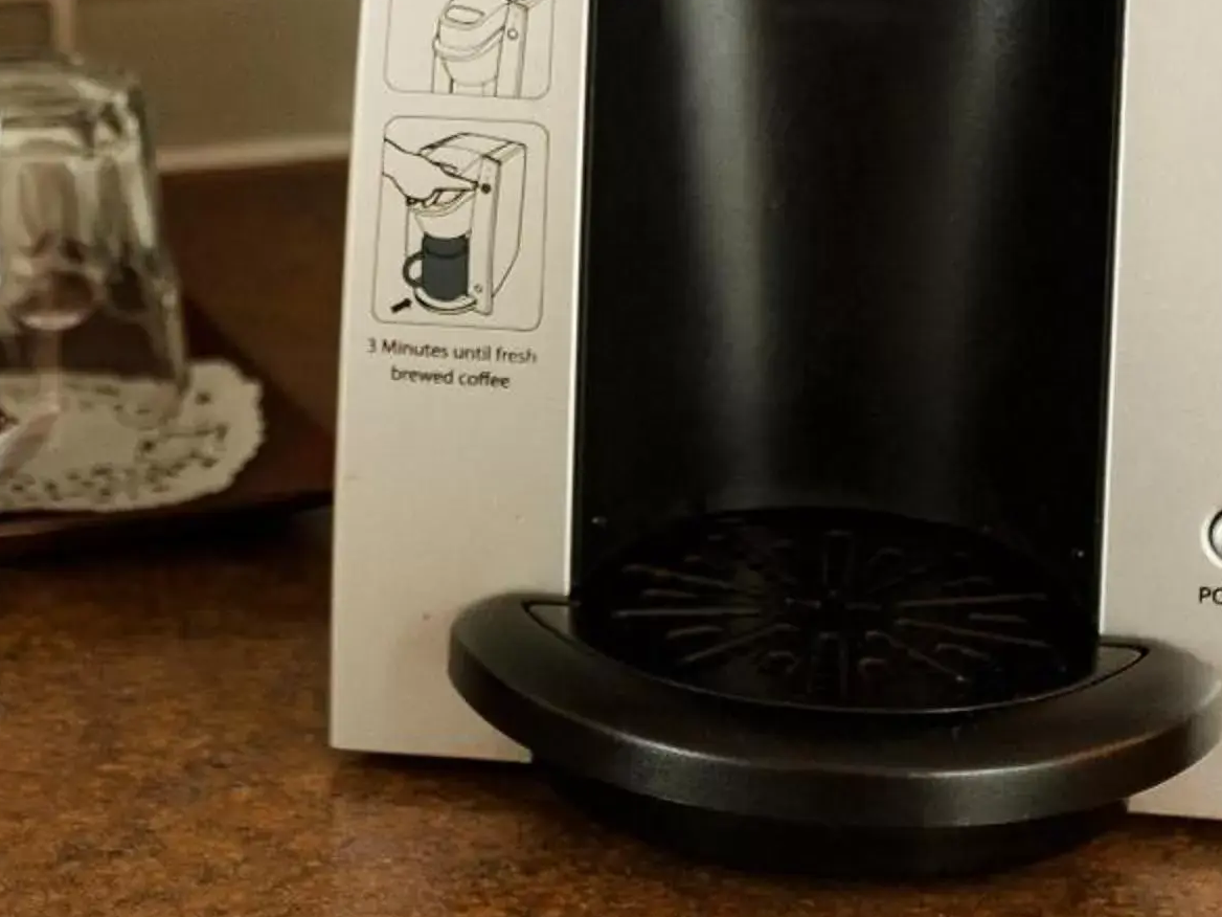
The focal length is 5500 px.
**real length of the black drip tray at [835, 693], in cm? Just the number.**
12.7

